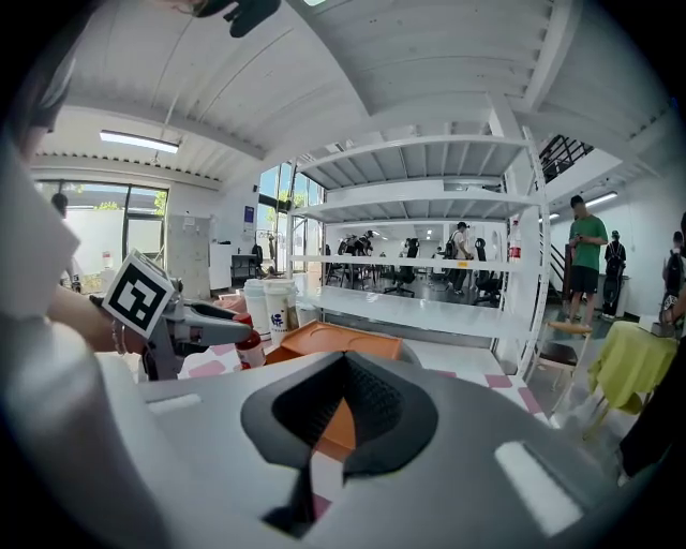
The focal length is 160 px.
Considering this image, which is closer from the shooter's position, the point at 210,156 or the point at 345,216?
the point at 345,216

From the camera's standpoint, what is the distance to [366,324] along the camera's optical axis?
176.5cm

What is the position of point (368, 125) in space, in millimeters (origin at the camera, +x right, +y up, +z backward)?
(278, 1711, -1495)

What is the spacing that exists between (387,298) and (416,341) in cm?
60.2

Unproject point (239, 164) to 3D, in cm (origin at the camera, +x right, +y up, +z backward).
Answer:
(-203.9, 210.3, -247.6)

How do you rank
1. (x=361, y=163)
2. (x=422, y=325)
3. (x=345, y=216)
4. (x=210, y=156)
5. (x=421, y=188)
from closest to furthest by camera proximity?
(x=422, y=325)
(x=361, y=163)
(x=345, y=216)
(x=210, y=156)
(x=421, y=188)

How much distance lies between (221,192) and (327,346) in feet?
14.954

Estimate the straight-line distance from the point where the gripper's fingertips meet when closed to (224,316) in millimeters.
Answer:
207

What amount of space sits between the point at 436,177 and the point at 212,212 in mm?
4339

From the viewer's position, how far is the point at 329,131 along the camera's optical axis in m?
1.693

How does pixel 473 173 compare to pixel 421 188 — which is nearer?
pixel 473 173

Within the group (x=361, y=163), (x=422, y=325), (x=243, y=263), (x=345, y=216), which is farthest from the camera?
(x=243, y=263)

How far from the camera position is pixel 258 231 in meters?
4.390

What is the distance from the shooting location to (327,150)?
484.8 cm

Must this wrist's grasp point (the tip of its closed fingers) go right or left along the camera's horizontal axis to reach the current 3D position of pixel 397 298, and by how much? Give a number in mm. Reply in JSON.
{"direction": "right", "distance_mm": 518}

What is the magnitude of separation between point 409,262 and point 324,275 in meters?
1.169

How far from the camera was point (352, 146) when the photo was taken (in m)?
5.265

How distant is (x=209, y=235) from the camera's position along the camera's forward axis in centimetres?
284.7

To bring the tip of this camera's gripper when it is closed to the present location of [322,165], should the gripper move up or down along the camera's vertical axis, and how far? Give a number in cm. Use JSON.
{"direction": "up", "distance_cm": 99.8}

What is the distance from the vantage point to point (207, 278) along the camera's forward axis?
2744 mm

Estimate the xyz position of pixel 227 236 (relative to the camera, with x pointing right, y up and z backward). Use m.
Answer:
(-2.877, 0.891, -3.441)

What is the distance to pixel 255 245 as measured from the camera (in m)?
4.165

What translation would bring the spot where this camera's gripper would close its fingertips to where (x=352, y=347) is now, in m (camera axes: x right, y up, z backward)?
(0.023, -0.102, -0.208)

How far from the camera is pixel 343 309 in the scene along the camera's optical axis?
1.206 metres

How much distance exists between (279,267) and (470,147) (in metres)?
5.423

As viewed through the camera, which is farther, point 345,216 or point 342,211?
point 345,216

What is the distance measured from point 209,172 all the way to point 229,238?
5.338ft
